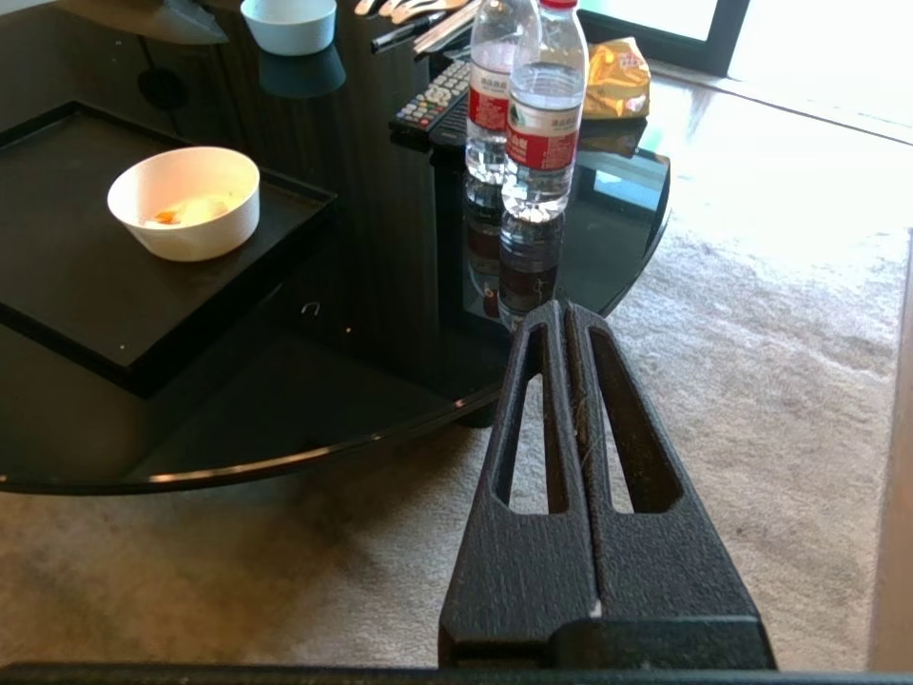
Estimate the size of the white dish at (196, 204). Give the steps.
Physical size ≈ 12.0 cm
Edges: (107, 204), (259, 204)
Size in the image = 259 - 107 = 152 px
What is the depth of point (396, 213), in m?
0.594
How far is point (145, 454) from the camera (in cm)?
40.7
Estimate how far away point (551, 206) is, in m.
0.575
